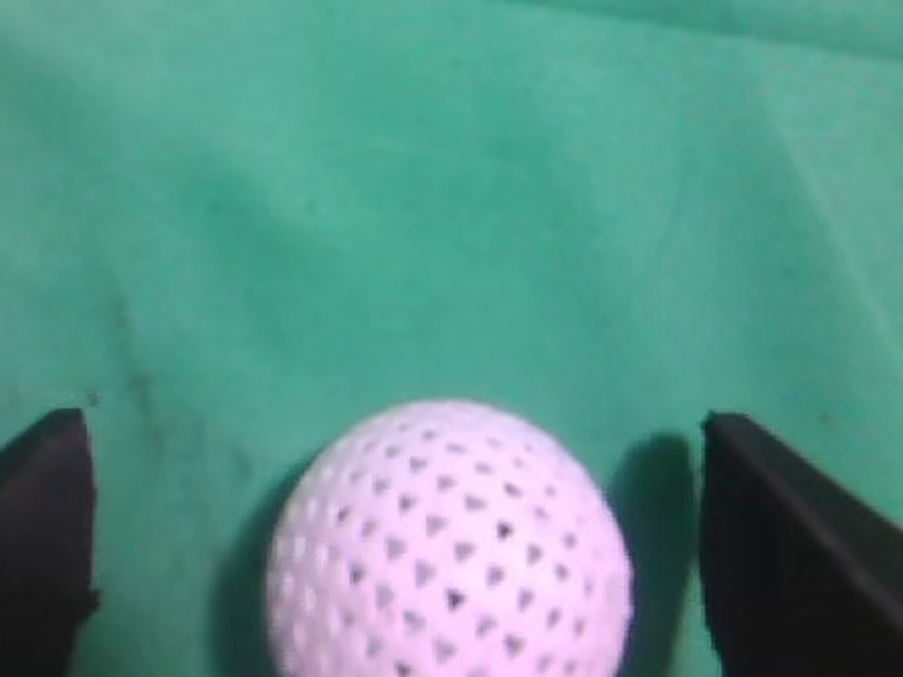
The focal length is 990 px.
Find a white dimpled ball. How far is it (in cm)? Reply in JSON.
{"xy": [449, 572], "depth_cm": 9.9}
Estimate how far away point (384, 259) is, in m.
0.134
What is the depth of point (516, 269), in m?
0.134
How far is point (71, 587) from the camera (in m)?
0.103
